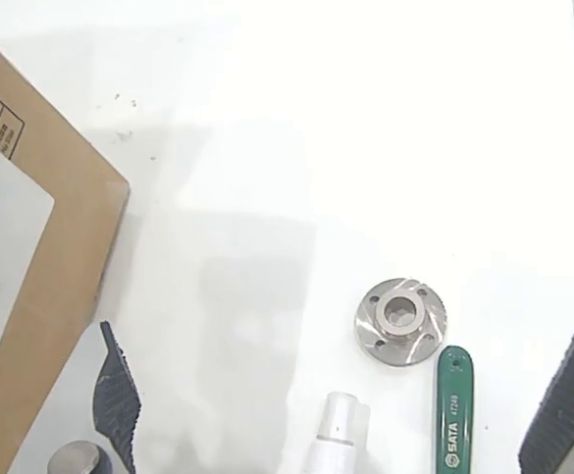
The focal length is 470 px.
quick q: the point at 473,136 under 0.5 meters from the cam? yes
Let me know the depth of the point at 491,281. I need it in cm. It's roughly 29.0 centimeters from the lens.
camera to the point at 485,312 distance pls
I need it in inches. I'd estimate 11.1 inches.
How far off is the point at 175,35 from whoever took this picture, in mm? 467 millimeters.
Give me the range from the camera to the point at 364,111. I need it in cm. It's about 37.6 centimeters away.
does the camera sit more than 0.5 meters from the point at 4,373 no
